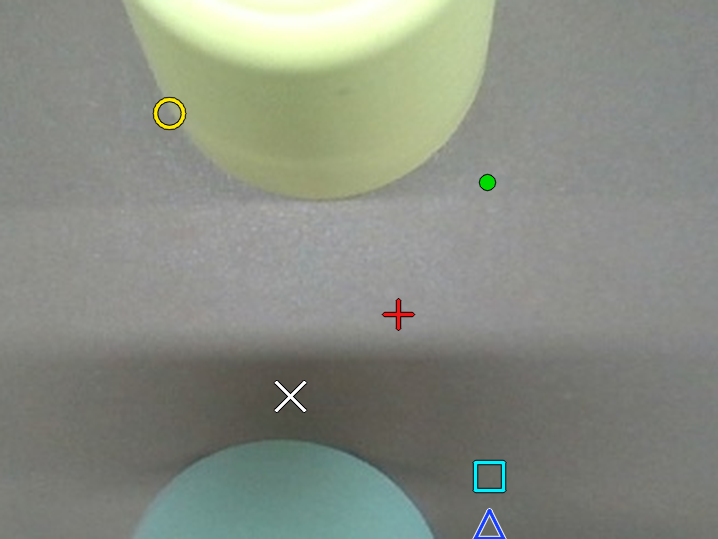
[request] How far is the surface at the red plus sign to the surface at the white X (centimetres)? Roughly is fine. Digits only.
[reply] 3
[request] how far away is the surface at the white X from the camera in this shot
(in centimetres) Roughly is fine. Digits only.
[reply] 20
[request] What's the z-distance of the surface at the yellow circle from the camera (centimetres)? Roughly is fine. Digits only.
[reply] 20
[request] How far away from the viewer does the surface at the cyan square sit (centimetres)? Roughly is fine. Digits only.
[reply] 20
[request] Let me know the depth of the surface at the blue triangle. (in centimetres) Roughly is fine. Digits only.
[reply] 20
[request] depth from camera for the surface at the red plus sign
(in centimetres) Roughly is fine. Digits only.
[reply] 20
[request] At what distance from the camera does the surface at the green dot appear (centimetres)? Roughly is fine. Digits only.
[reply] 20
